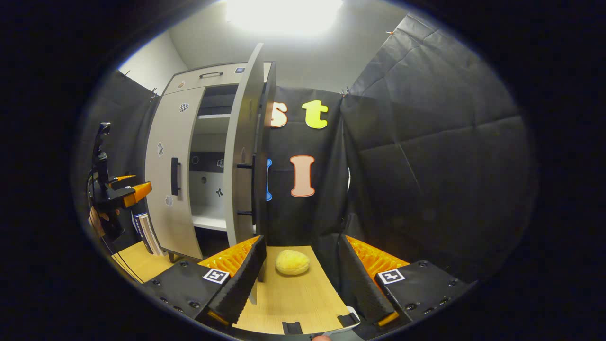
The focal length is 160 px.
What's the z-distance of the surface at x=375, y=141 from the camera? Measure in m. 0.65 meters
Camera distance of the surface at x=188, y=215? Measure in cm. 42 centimeters
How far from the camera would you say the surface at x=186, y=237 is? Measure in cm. 43 centimeters
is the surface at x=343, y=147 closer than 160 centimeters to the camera yes
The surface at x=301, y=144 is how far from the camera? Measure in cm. 105 centimeters
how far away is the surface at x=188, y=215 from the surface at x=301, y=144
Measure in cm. 86 centimeters
